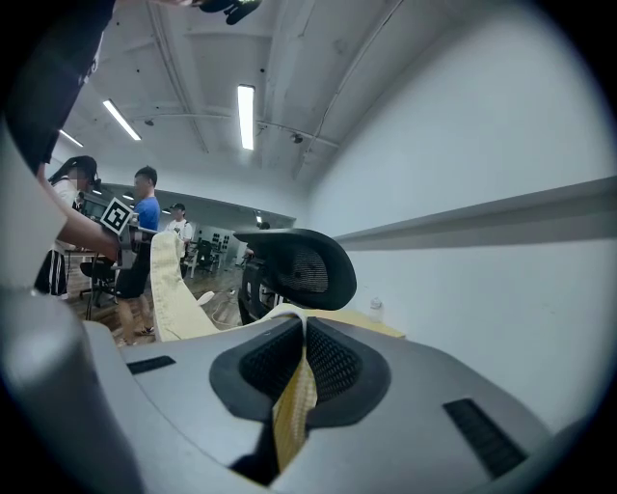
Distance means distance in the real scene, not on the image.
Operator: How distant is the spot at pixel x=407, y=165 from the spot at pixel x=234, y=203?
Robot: Measured in 3D, the distance from the spot at pixel x=234, y=203 to the spot at pixel x=407, y=165 is 3.49 meters.
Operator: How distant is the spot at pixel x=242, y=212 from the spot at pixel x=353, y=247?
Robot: Measured in 3D, the distance from the spot at pixel x=353, y=247 to the spot at pixel x=242, y=212 is 4.52 meters.
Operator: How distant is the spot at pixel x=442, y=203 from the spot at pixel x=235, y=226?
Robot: Measured in 3D, the distance from the spot at pixel x=235, y=226 to the spot at pixel x=442, y=203 is 5.38 meters.
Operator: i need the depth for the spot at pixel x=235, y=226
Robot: Seen from the camera, the spot at pixel x=235, y=226 lies at a depth of 4.83 meters.
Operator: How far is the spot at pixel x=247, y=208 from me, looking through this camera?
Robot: The camera is separated from the spot at pixel x=247, y=208 by 3.47 meters.
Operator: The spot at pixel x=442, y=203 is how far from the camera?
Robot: The distance from the camera to the spot at pixel x=442, y=203 is 0.60 meters.
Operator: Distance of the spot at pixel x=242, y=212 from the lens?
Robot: Looking through the camera, the spot at pixel x=242, y=212 is about 4.88 meters away.
